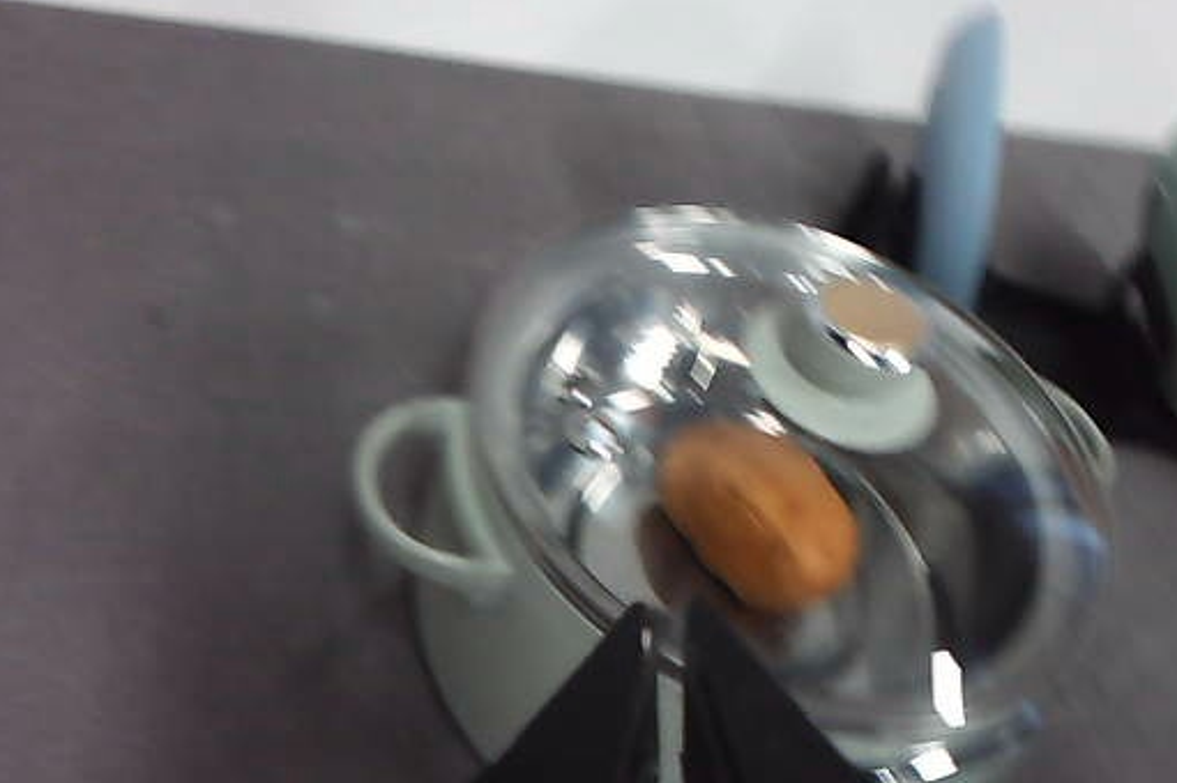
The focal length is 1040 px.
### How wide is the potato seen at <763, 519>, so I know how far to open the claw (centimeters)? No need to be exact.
6

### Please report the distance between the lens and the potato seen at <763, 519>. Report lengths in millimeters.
404

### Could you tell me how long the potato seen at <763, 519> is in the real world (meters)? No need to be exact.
0.09

